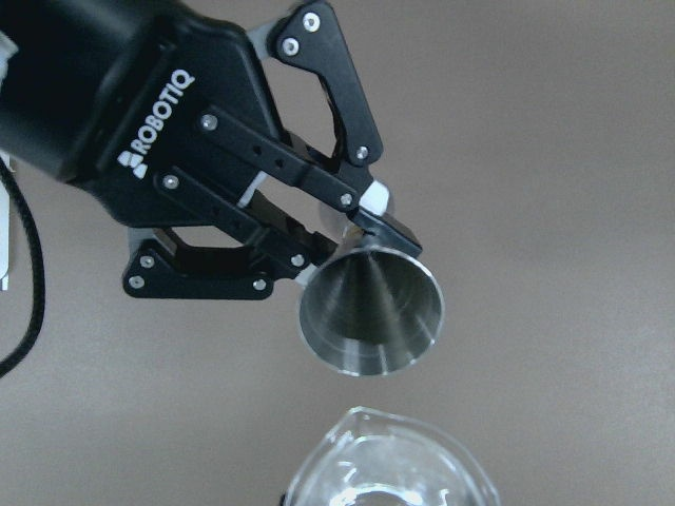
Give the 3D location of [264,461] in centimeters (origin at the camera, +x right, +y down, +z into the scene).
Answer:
(-6.3, 17.7, 41.2)

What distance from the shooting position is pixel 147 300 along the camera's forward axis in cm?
41.4

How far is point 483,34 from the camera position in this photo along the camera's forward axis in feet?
1.235

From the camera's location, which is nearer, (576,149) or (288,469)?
(576,149)

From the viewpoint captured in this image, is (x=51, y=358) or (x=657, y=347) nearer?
(x=657, y=347)

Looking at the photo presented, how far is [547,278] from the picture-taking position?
0.382 m

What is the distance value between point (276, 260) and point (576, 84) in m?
0.300

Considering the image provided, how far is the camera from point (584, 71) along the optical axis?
37.1cm

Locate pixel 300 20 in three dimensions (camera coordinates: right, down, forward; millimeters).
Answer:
(-13, -75, 158)

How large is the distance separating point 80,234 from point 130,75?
0.310 meters

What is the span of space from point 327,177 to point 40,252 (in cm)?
14.6

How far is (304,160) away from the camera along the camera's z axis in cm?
17.8

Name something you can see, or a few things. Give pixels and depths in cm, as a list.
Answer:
- jigger [368,310]: 18.5 cm

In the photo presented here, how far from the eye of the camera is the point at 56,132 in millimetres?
150

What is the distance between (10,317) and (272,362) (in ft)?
0.791

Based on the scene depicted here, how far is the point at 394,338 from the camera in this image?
173 millimetres

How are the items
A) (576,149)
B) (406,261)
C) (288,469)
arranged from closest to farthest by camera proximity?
1. (406,261)
2. (576,149)
3. (288,469)

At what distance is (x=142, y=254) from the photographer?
188 millimetres
